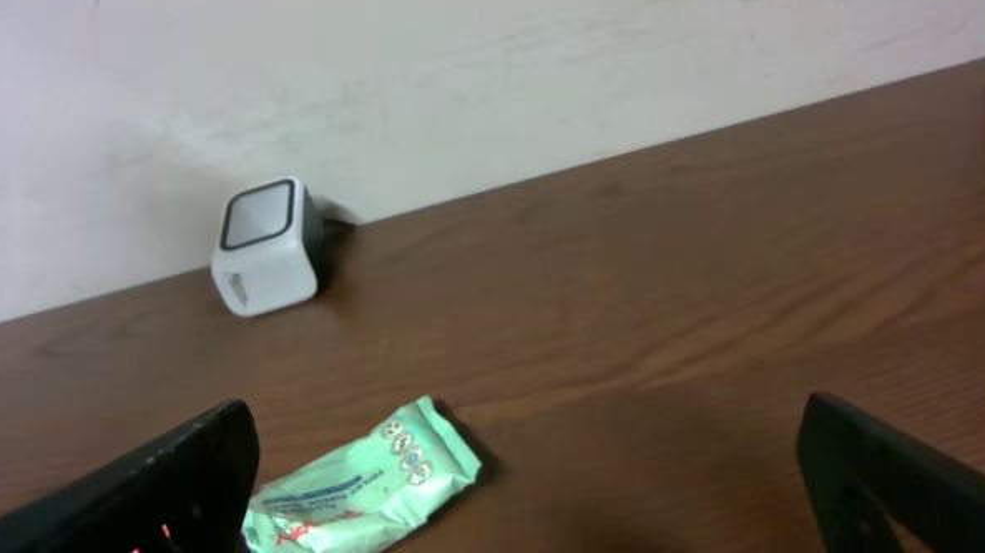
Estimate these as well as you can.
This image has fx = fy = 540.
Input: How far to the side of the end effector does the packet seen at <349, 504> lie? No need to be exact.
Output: About 9 cm to the left, I think.
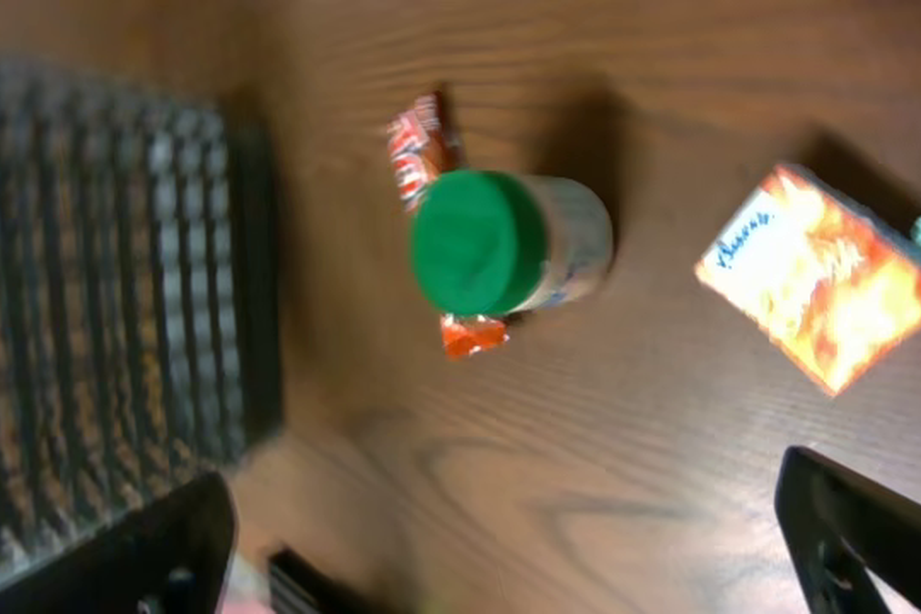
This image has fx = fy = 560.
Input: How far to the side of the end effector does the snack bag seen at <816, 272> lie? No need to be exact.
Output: About 12 cm to the right, I think.
